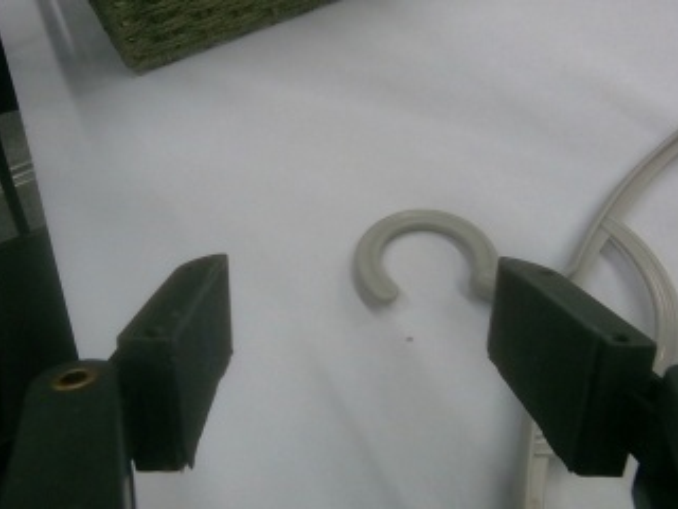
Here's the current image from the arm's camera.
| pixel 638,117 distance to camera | 27cm |
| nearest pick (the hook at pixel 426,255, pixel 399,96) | the hook at pixel 426,255 |
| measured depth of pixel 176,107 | 30cm |
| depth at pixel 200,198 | 25cm |
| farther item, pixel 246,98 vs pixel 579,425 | pixel 246,98 |
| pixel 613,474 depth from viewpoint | 7cm |
